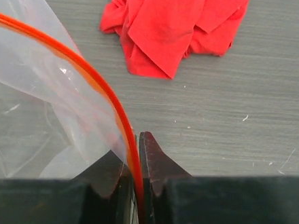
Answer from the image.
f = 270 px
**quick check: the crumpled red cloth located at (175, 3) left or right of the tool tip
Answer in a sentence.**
With respect to the fingers, the crumpled red cloth located at (175, 3) is located on the right.

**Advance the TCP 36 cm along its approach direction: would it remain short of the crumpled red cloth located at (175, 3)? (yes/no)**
no

